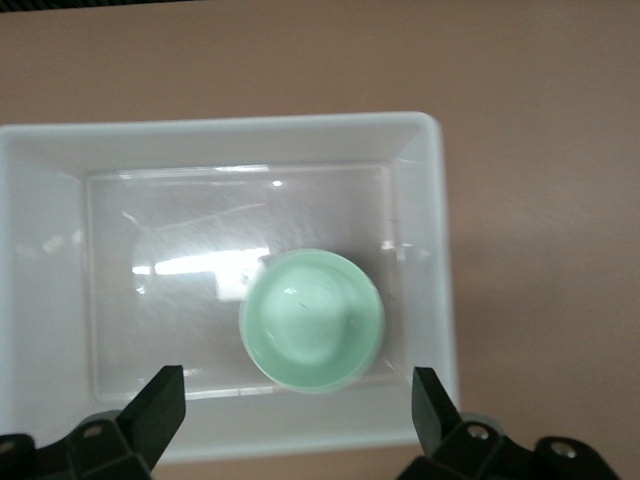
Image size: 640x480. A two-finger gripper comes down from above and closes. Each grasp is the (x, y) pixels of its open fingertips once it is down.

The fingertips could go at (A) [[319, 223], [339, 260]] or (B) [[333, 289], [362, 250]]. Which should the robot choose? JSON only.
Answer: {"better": "B", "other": "finger_hits_object"}

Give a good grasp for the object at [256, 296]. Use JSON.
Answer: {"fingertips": [[235, 350], [279, 333]]}

